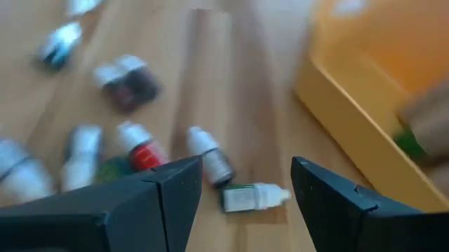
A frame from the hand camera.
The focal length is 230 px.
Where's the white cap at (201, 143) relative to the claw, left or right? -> The white cap at (201, 143)? left.
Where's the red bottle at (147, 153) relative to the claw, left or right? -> The red bottle at (147, 153)? left.
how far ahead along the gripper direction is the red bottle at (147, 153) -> Close to 0.039 m.
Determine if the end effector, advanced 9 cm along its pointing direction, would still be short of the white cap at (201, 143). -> No.
